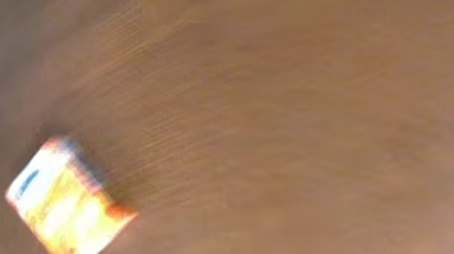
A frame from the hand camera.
Q: how wide the yellow snack packet is?
A: 8.1 centimetres
Q: What is the distance between the camera and the yellow snack packet?
A: 34.3 centimetres
